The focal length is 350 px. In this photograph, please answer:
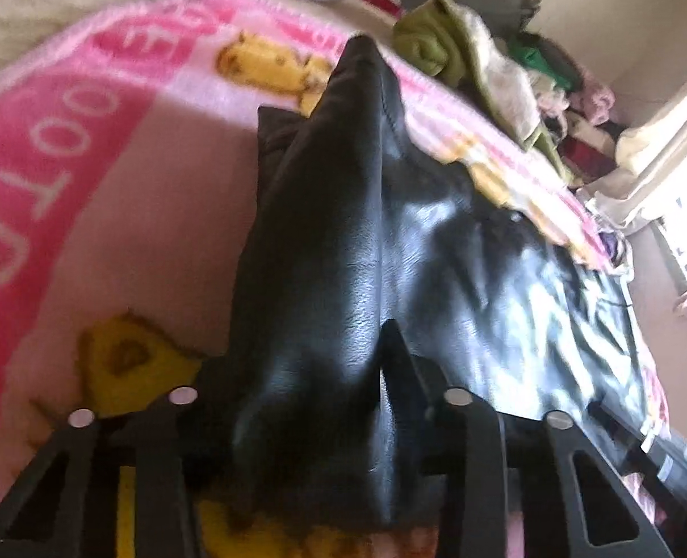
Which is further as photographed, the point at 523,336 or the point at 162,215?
the point at 523,336

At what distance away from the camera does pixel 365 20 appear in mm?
842

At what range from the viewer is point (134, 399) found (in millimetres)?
105

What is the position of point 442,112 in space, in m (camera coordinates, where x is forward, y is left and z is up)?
(0.504, -0.165, 0.265)

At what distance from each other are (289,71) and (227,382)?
30.0cm

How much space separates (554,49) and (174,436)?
2028mm

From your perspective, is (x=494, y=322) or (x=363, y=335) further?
(x=494, y=322)

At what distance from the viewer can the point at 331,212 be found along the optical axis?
0.114m

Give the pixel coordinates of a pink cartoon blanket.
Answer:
(8, 202)

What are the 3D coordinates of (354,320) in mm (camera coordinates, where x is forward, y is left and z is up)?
(107, -3, -13)

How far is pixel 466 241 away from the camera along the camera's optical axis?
0.194m

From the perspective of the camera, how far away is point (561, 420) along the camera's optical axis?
0.233ft

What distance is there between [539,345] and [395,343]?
0.152m

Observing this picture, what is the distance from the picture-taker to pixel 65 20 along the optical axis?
0.194 metres

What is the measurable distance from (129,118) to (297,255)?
0.495ft

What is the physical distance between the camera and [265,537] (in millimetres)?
100

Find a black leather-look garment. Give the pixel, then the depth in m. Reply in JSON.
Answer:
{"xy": [433, 236], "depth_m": 0.180}

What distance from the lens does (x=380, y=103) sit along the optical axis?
0.154 meters

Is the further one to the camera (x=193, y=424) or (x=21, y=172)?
(x=21, y=172)
